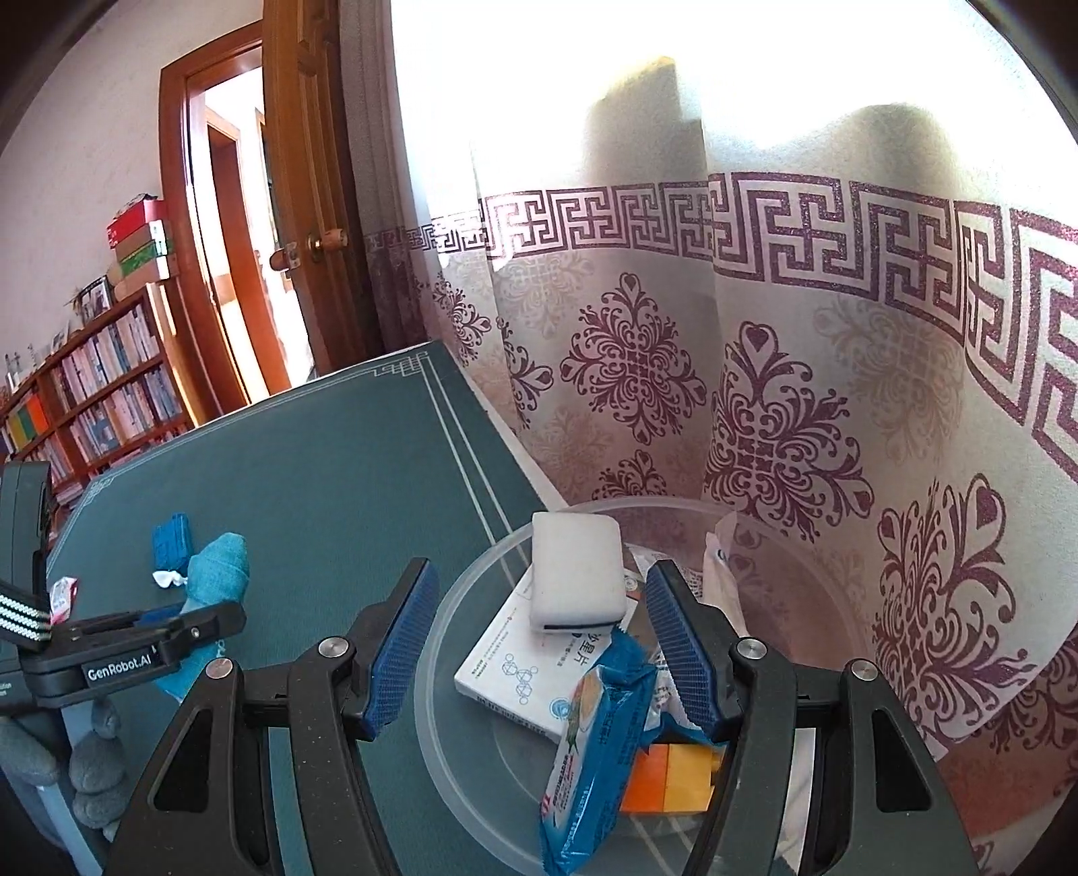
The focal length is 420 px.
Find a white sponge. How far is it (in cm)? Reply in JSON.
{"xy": [577, 570], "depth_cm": 18.9}
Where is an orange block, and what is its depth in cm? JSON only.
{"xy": [674, 784], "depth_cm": 11.9}
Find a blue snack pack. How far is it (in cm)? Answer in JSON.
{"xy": [593, 748], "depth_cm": 11.8}
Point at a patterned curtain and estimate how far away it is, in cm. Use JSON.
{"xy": [775, 405], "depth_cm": 17.9}
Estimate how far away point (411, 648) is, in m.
0.09
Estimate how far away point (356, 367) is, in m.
0.59
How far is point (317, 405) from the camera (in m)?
0.51
